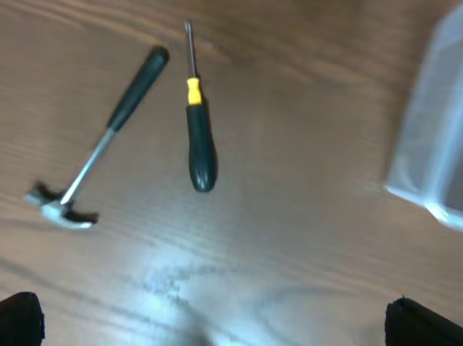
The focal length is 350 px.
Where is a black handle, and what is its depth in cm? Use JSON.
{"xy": [159, 58], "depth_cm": 30.9}
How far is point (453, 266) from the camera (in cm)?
32.9
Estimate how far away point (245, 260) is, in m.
0.333
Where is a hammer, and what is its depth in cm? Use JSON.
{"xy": [54, 202], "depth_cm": 32.0}
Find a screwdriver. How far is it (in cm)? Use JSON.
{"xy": [202, 146], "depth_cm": 31.1}
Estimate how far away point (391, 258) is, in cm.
32.9
